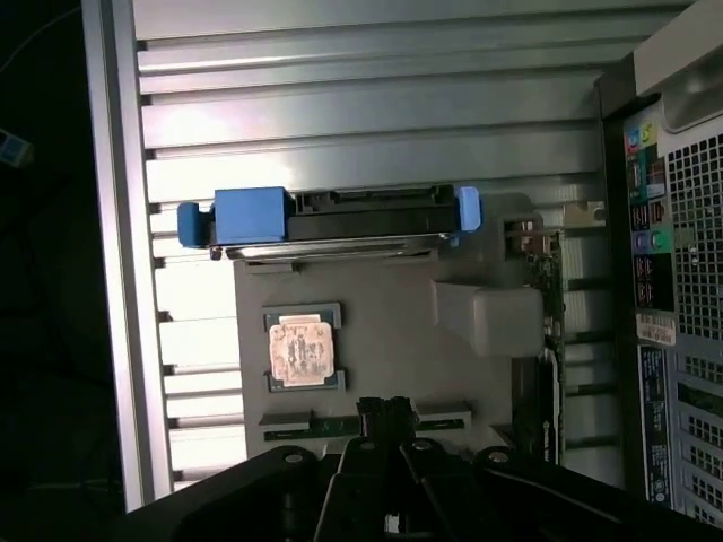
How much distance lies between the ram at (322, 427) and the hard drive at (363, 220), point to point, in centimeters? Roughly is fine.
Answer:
19
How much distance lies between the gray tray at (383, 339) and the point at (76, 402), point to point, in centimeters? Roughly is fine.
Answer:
112
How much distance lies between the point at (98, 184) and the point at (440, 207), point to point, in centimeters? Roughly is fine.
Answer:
27
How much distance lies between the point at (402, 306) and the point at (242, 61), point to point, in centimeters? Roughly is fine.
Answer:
21
